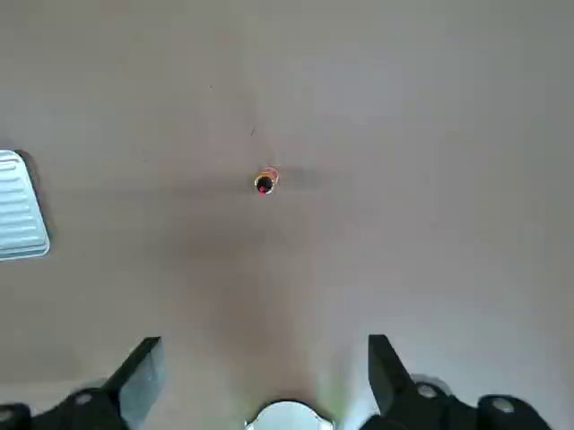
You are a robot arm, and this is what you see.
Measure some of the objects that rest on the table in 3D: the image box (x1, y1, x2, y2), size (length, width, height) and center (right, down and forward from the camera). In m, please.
- small orange battery: [255, 167, 279, 194], [0.033, 0.029, 0.086], [-0.030, -0.059, 0.568] m

